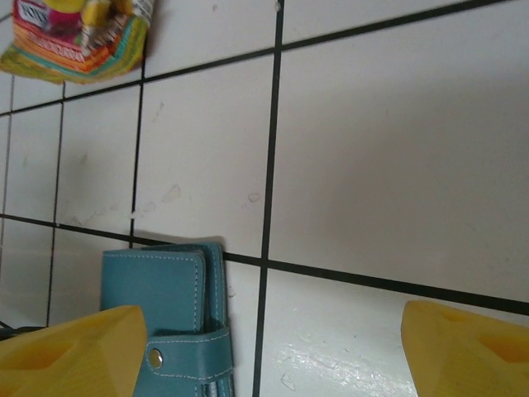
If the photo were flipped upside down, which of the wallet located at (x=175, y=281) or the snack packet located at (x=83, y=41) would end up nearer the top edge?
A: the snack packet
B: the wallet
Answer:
B
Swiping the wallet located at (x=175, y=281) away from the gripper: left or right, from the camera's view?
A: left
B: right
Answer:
A
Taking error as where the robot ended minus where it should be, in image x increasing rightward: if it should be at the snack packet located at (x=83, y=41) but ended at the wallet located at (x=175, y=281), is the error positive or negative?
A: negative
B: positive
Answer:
B
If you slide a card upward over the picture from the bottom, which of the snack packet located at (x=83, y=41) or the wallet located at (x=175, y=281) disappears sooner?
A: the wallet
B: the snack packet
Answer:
A
